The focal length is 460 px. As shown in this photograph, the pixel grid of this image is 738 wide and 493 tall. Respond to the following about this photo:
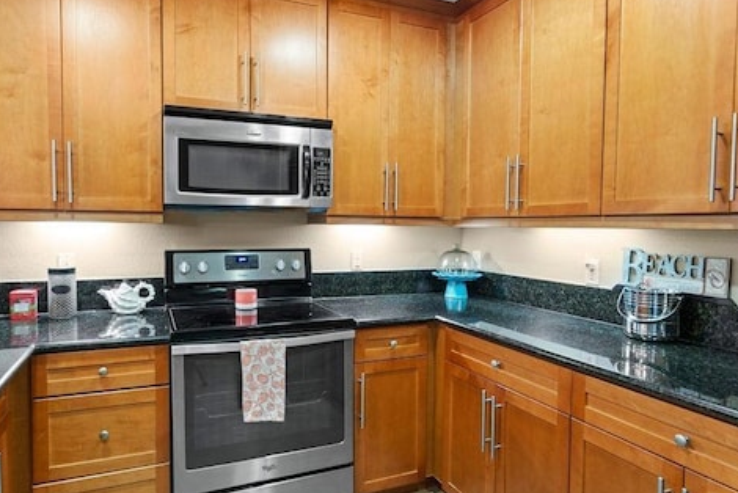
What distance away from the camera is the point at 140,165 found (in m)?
1.96

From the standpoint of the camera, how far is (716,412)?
4.03 ft

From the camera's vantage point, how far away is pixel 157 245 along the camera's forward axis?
7.52ft

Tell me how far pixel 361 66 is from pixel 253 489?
6.63 feet

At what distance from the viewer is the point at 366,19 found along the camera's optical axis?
2335 mm

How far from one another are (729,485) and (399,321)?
4.11ft

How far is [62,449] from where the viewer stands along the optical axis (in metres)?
1.68

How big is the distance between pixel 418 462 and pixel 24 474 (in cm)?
165

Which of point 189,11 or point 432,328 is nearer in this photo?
point 189,11

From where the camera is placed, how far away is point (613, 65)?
1.73m

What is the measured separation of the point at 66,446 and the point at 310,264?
134 cm

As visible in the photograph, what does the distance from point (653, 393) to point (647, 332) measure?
52 cm

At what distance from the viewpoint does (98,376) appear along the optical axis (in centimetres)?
170

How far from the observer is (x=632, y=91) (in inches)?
65.7

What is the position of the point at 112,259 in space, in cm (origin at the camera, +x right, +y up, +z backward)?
(-126, -6, -220)

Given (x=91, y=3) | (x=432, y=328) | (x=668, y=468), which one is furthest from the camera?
(x=432, y=328)

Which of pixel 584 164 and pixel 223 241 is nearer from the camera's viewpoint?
pixel 584 164

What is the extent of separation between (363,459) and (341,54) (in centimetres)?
196

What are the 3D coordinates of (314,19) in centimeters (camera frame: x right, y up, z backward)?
(-27, 113, -221)

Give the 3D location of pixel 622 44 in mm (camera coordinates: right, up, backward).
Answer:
(903, 728, -1688)

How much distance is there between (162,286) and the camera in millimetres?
2298

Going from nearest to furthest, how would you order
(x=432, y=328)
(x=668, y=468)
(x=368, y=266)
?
(x=668, y=468) < (x=432, y=328) < (x=368, y=266)

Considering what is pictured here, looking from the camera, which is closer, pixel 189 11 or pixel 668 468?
pixel 668 468
